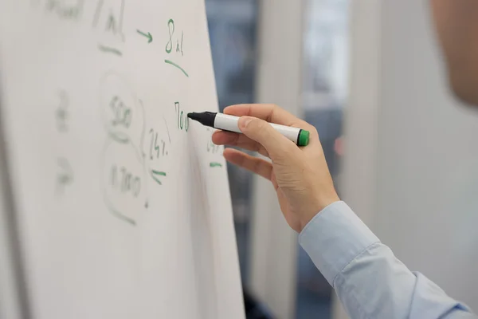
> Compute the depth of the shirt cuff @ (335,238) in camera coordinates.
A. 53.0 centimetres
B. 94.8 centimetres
A
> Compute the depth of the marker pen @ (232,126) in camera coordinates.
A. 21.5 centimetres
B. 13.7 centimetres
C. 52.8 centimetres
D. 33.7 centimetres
C
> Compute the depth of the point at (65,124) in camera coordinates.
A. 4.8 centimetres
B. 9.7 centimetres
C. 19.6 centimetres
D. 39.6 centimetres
D
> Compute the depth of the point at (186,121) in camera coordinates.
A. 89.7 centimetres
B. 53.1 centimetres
B
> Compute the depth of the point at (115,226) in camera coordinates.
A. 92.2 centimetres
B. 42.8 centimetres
B
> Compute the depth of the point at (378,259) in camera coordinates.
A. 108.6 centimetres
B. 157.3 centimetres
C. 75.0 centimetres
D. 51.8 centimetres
D
